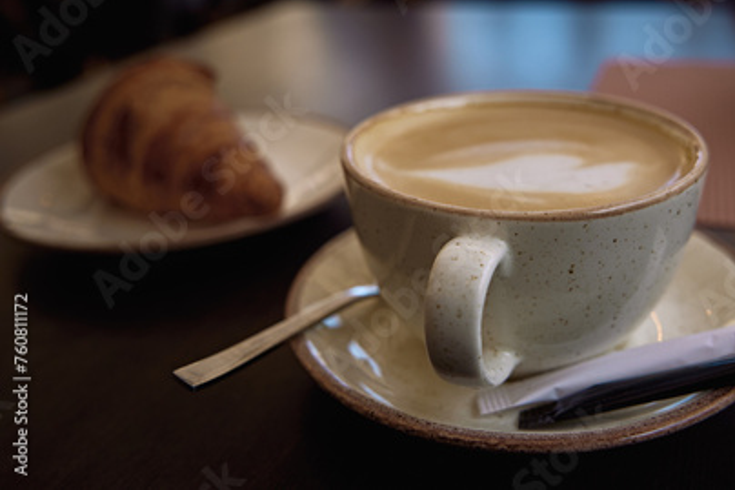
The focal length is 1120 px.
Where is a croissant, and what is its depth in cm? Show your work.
Pixel: (175, 146)
Opposite edges: (97, 101), (279, 206)
Size in pixels = √((279 - 97)² + (206 - 101)²) = 210 px
Real size ≈ 9.9 cm
Distance = focal length · real size / size in pixels = 1120 · 9.9 / 210 = 52.8 cm
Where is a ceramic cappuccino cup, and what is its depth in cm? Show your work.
Pixel: (521, 223)
Opposite edges: (357, 234), (695, 208)
Size in pixels = √((695 - 357)² + (234 - 208)²) = 339 px
Real size ≈ 10.2 cm
Distance = focal length · real size / size in pixels = 1120 · 10.2 / 339 = 33.7 cm
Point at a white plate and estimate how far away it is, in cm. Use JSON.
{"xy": [452, 414], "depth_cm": 32.4}
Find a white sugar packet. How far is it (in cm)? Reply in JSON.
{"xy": [652, 359], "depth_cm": 33.2}
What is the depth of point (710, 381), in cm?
31.6
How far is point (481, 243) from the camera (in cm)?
31.2
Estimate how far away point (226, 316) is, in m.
0.403
